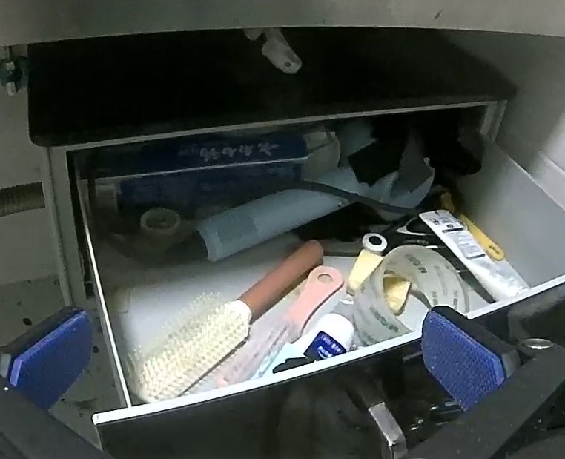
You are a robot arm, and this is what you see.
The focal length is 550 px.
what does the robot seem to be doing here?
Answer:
It looks like it's reaching into an open drawer to pick out or put away an item.
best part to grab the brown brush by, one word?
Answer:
handle
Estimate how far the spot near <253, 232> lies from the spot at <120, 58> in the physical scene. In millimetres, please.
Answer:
192mm.
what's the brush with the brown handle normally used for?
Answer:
brushing hair
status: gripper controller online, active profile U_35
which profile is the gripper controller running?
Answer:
The gripper controller is running profile U_35.
